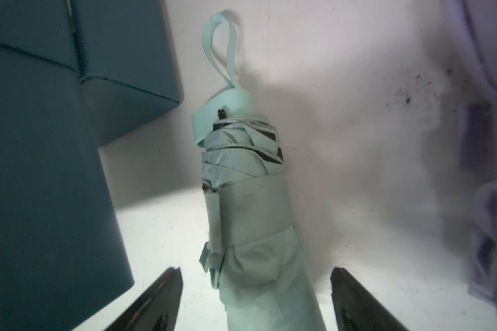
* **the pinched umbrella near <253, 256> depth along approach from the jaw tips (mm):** 5
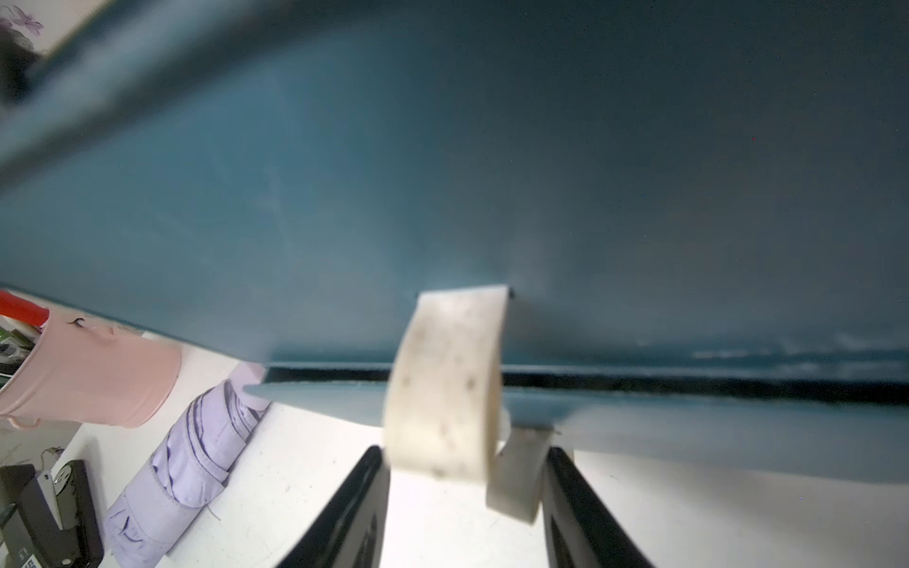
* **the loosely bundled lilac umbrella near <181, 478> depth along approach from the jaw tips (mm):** 101
